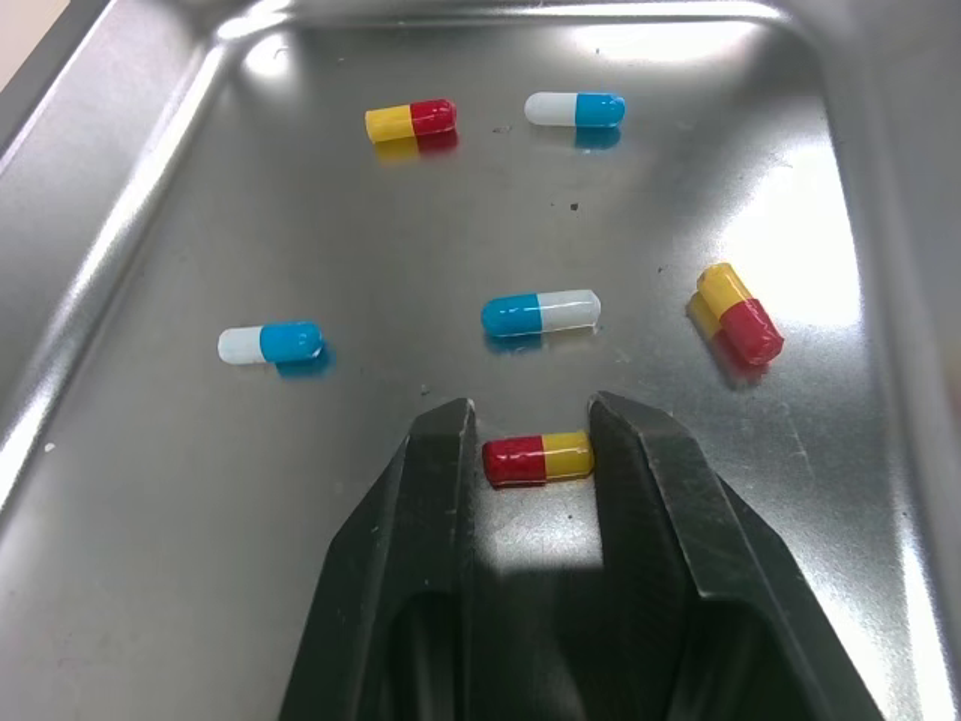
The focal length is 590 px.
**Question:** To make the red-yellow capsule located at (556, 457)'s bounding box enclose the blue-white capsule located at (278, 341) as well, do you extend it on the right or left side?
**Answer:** Left

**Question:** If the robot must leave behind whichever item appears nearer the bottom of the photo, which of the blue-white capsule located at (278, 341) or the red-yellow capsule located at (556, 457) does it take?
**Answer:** The blue-white capsule

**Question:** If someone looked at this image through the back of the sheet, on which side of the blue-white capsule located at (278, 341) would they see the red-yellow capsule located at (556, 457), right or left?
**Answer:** Left

